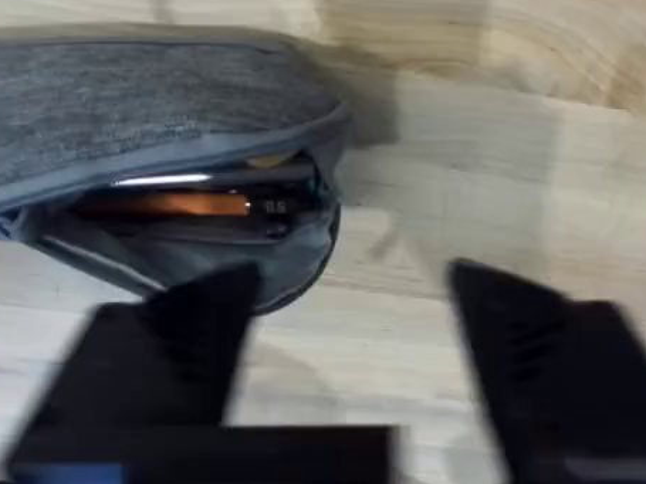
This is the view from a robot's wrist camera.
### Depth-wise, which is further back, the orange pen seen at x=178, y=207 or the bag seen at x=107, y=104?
the orange pen

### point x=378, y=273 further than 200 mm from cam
yes

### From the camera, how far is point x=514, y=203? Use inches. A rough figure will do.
11 in

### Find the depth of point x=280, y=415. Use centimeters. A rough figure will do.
39 cm

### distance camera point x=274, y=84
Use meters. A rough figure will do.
0.20 m

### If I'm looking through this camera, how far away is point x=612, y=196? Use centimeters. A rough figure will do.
28 cm

